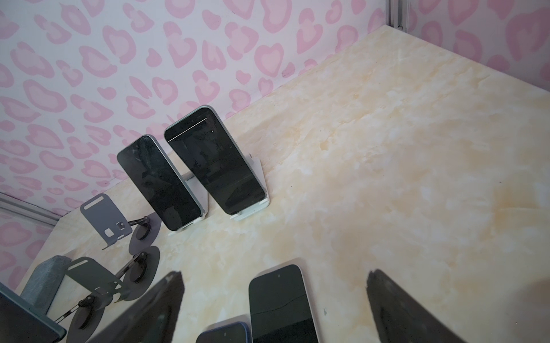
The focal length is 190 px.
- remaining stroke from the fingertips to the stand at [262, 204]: 180 mm.
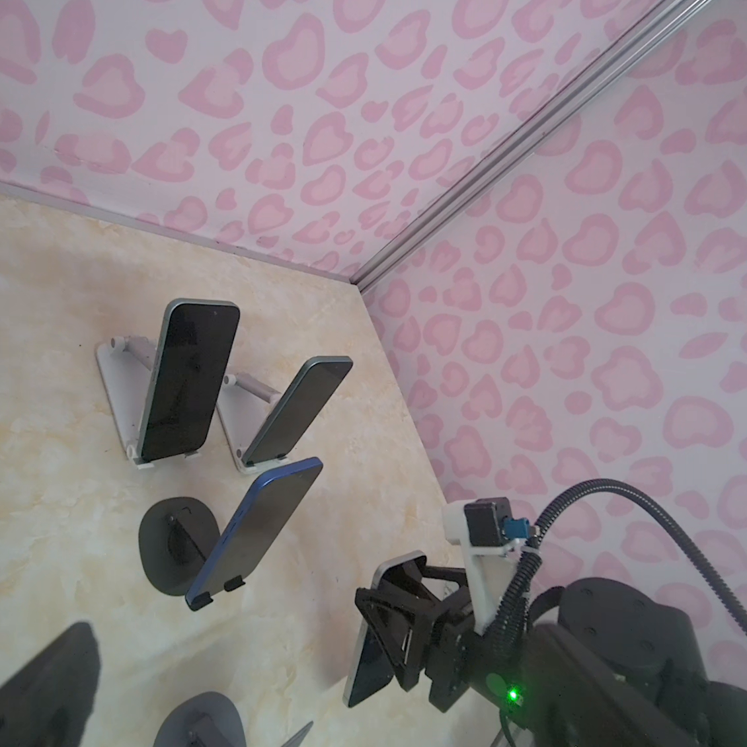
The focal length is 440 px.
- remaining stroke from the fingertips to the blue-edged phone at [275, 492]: 189 mm.
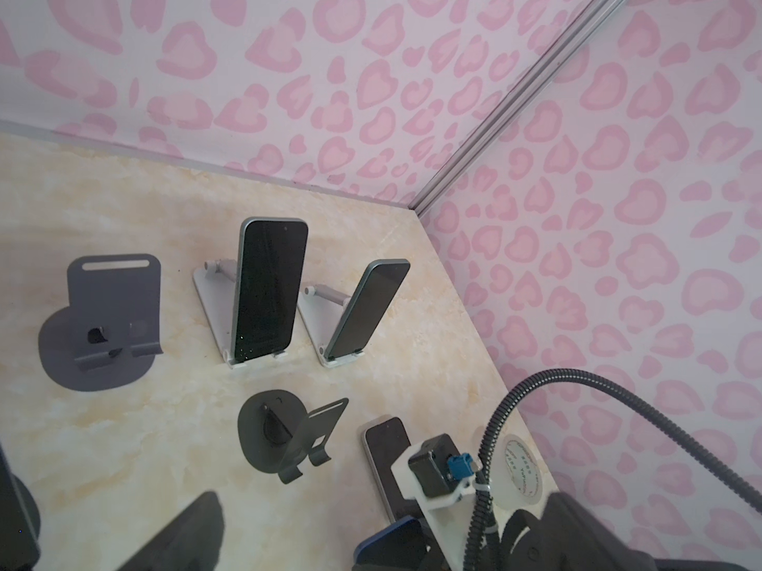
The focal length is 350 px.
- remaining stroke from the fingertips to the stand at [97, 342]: 173 mm.
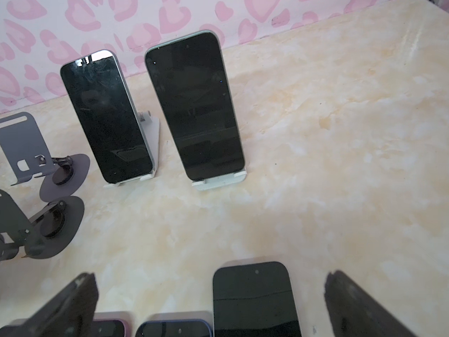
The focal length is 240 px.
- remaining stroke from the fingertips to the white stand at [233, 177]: 177 mm.
